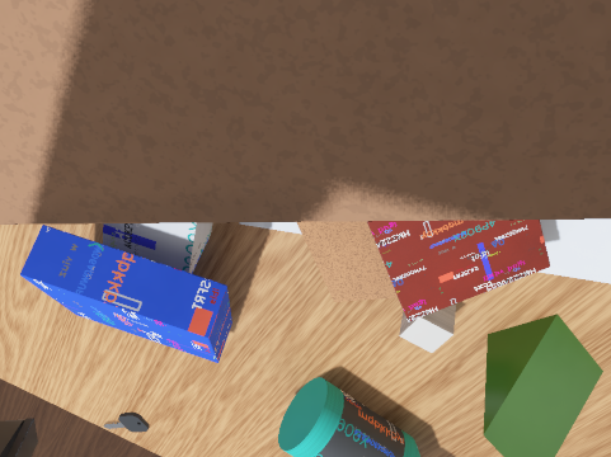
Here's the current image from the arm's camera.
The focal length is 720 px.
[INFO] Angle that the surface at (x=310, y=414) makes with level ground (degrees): 90 deg
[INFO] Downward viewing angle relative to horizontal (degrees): 45 deg
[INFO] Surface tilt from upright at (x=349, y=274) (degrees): 90 deg
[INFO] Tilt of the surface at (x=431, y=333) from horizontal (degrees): 0 deg
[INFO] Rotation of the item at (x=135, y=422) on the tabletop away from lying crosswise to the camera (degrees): 28 deg
